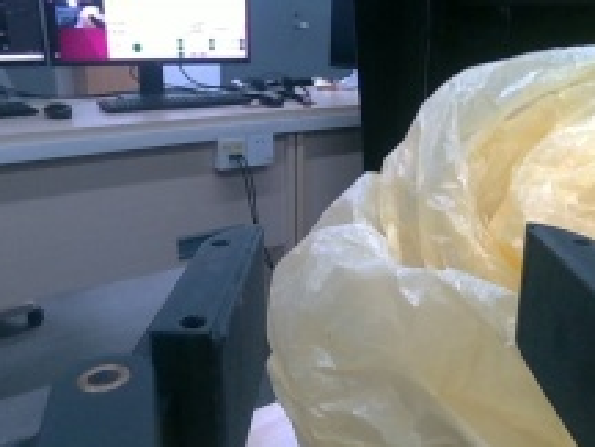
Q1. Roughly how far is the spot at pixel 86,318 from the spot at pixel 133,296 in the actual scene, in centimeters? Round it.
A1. 19 cm

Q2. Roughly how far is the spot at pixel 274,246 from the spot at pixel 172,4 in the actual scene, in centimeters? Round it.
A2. 77 cm

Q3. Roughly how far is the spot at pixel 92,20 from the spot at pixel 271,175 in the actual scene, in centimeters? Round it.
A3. 66 cm

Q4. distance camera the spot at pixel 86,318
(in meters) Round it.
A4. 2.03 m

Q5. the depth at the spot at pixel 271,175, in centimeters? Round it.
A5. 173 cm

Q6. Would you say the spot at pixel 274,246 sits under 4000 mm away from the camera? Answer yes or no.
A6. yes

